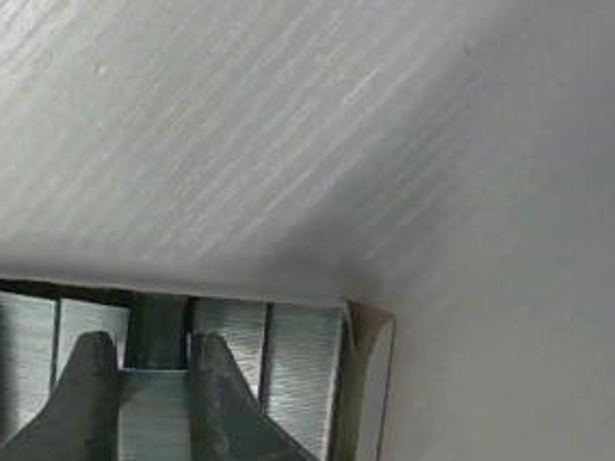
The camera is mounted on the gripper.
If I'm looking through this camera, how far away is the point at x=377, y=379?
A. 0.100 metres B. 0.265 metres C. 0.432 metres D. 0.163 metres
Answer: D
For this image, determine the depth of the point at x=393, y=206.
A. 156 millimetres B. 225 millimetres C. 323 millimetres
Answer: A
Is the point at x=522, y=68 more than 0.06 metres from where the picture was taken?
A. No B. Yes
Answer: B
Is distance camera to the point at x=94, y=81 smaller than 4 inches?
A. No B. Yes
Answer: A
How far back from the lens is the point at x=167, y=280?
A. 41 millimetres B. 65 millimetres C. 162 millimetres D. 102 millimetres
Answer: C
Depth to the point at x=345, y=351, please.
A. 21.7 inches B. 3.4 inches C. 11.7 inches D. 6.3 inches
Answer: D
